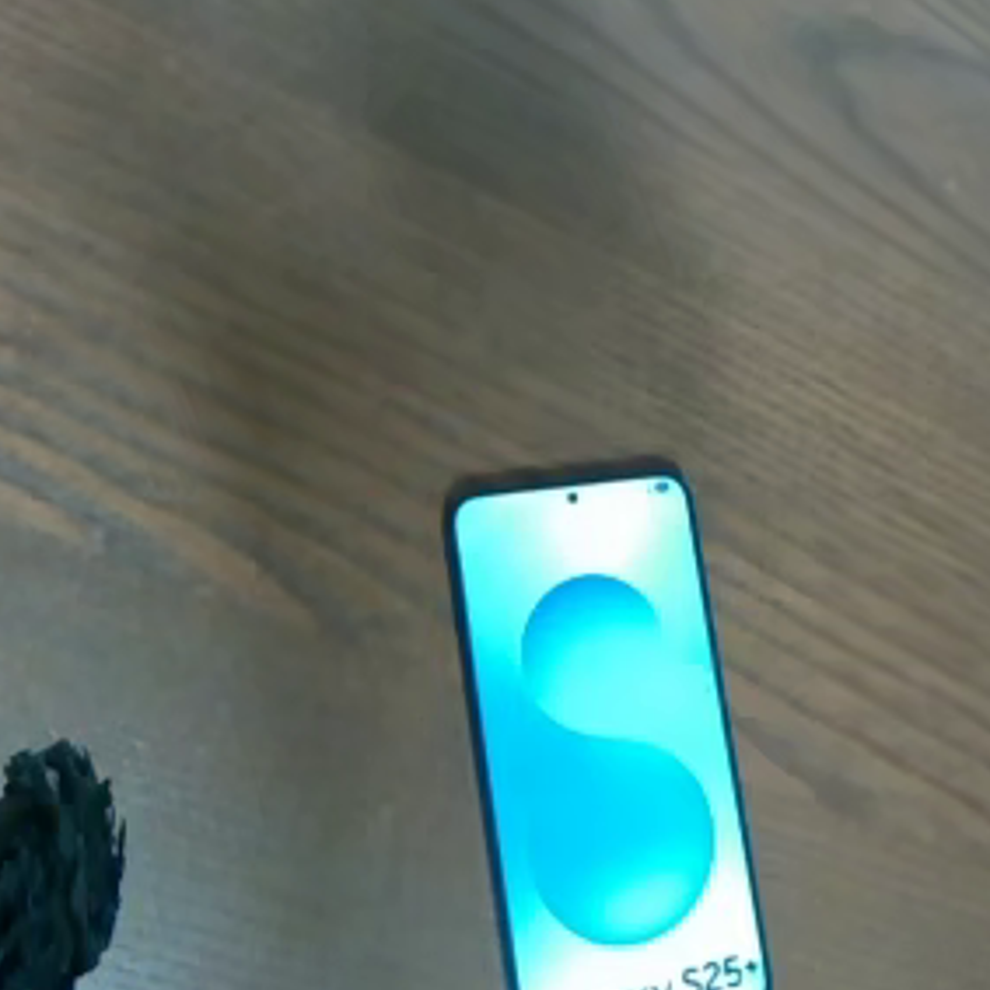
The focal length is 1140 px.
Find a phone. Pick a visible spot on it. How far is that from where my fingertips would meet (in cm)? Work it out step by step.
Where the fingertips would meet: pixel (588, 858), depth ~ 9.5 cm
Phone: pixel (634, 946), depth ~ 31.0 cm
Ahead = object depth - fingertip depth = 31.0 - 9.5 = 21.5 cm
Right of the fingertips ~ 1.1 cm
Down from the fingertips ~ 10.0 cm
Straight-line distance = sqrt(ahead**2 + right**2 + down**2) = sqrt(21.5**2 + 1.1**2 + 10.0**2) = 23.7 cm
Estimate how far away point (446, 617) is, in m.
0.320
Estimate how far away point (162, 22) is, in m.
0.325
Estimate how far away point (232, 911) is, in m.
0.285
